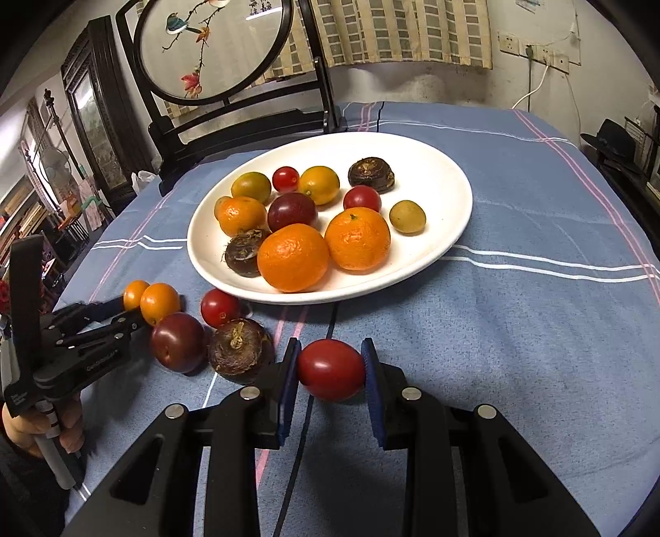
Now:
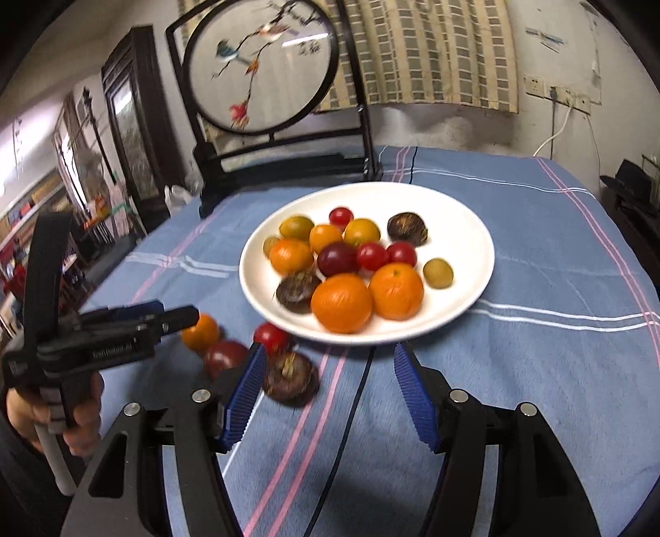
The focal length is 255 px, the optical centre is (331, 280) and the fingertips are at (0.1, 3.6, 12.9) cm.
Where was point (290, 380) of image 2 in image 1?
[239, 352]
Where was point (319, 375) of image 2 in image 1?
[275, 342]
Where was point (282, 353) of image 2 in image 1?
[231, 323]
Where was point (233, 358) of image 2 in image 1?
[179, 334]
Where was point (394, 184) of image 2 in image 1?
[356, 133]
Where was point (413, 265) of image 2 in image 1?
[377, 211]
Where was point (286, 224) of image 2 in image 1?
[238, 182]
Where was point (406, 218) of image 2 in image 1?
[368, 163]
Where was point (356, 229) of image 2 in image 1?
[309, 177]
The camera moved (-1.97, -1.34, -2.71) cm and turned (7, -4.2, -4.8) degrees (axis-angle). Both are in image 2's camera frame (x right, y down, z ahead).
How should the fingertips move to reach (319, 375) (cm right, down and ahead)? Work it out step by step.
In image 1: (275, 342)
Lens distortion: small
With the camera's turn undone = (275, 342) rotated by (-7, 4.2, 4.8) degrees = (286, 371)
Parallax in x = 286 - 319 = -33 px
Pixels from centre = 286 - 331 = -45 px
Depth = (focal length * move right - pixels from centre * move ahead) / parallax = (255 * (-1.97) - (-45) * (-2.71)) / (-33) = (-502.35 - 121.95) / (-33) = -624.3 / (-33) = 18.9 cm
Right of the camera ~ -0.9 cm
Down from the camera ~ 7.4 cm
From the fingertips = (right, down, depth) - fingertips = (-0.9, 7.4, 18.9) - (0.1, 3.6, 12.9) = (-1.0, 3.8, 6.0) cm
Between the fingers? no
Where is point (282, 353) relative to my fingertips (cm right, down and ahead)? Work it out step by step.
In image 1: (231, 323)
Lens distortion: too large to triangulate
Estimated depth ~ 17.8 cm
Right of the camera ~ -3.6 cm
Down from the camera ~ 5.3 cm
From the fingertips = (right, down, depth) - fingertips = (-3.6, 5.3, 17.8) - (0.1, 3.6, 12.9) = (-3.7, 1.7, 4.9) cm
Between the fingers? no
